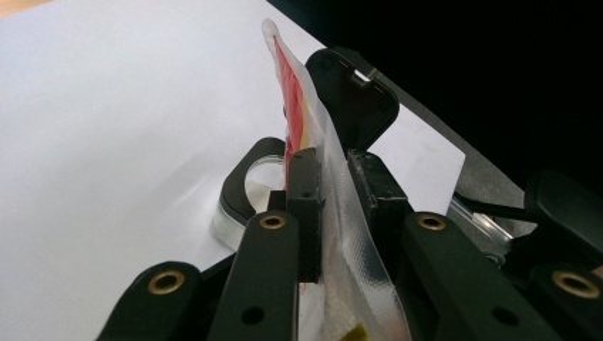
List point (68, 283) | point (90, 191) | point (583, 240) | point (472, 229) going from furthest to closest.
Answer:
point (472, 229) → point (583, 240) → point (90, 191) → point (68, 283)

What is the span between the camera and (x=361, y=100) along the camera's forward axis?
8.24 inches

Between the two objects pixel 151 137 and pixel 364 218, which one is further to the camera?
pixel 151 137

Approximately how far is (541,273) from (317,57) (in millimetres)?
179

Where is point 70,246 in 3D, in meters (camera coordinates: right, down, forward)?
(-0.178, 0.058, 0.235)

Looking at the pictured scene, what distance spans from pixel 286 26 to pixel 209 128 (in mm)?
221

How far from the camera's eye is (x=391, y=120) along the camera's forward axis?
0.209 meters

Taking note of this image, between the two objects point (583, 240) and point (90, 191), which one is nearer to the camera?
point (90, 191)

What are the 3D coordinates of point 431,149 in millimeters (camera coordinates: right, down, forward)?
(184, -29, 435)

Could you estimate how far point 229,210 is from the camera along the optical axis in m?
0.215

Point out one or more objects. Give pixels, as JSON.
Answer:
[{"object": "packet", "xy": [334, 206]}, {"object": "round clear container", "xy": [242, 198]}]

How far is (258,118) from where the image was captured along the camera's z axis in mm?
355

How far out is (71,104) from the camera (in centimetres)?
28.5

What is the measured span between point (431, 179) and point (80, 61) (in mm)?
425

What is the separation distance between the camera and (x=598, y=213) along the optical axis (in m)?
0.341

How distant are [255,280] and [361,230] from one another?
0.113 feet

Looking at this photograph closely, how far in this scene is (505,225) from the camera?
136.9 centimetres

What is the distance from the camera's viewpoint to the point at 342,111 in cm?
21.8
